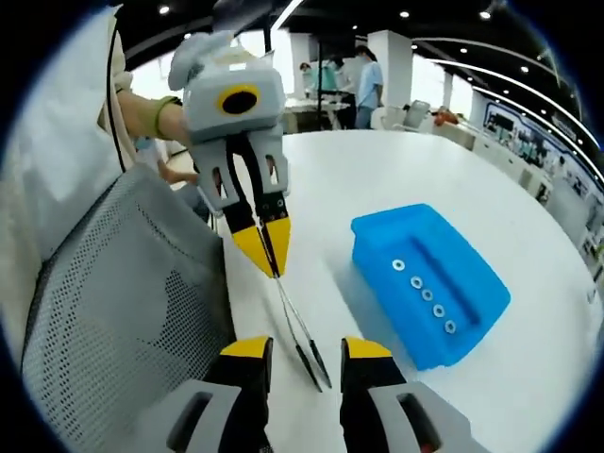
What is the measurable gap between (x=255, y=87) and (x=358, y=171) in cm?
34.4

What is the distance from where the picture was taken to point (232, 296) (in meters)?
0.20

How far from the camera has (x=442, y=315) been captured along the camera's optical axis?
16.1 cm

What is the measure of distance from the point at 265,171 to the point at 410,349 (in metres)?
0.20

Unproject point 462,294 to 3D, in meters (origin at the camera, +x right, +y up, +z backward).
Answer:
(0.181, -0.062, -0.169)

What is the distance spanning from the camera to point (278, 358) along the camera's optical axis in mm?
151

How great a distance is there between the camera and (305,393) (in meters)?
0.13

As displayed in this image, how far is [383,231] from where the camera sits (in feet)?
0.72

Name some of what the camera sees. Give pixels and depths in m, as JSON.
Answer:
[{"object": "tweezers", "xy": [318, 360], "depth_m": 0.144}]

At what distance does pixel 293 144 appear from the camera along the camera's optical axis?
554mm

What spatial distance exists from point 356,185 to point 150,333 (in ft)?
1.23

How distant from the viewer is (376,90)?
154.1 centimetres

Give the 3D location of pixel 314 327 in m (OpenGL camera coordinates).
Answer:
(0.009, -0.080, -0.173)

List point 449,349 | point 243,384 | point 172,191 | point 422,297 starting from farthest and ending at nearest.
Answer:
point 172,191 > point 422,297 > point 449,349 > point 243,384

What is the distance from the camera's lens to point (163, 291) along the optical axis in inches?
5.74

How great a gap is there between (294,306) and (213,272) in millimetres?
109

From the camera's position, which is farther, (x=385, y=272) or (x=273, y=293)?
(x=273, y=293)

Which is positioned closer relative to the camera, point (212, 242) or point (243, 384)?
point (243, 384)
